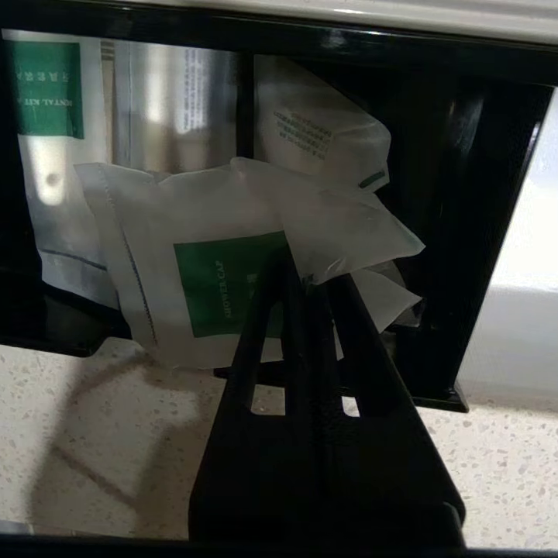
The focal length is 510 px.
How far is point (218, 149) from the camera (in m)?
0.169
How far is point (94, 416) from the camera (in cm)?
26.3
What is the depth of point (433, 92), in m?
0.161
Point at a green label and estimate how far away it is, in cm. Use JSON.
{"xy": [44, 60], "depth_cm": 15.4}
